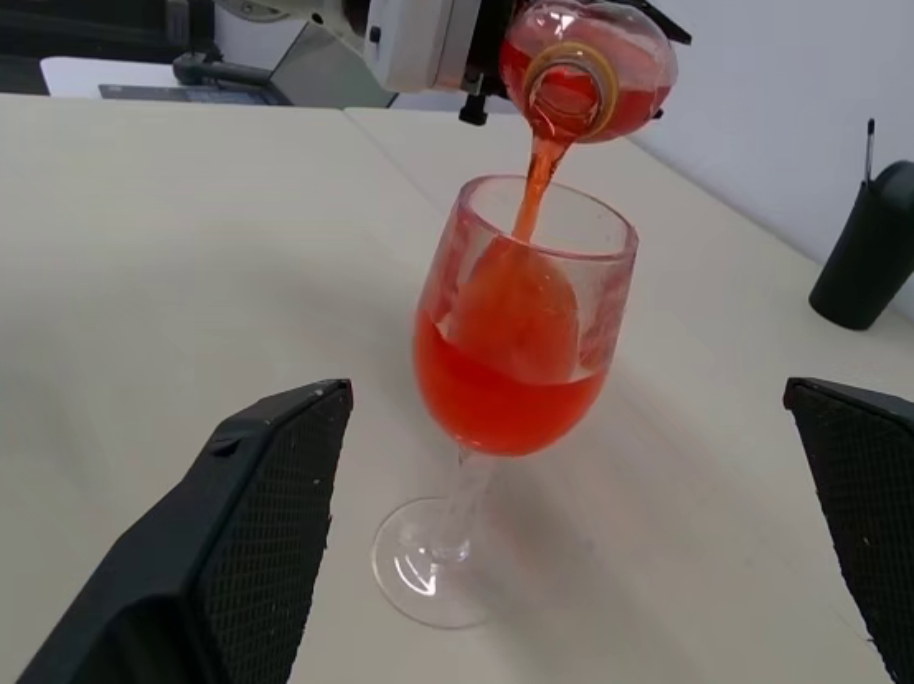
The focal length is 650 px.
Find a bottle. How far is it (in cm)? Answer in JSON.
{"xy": [586, 63], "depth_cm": 22.0}
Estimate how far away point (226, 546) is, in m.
0.062
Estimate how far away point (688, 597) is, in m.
0.312
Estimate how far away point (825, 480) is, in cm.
9.4
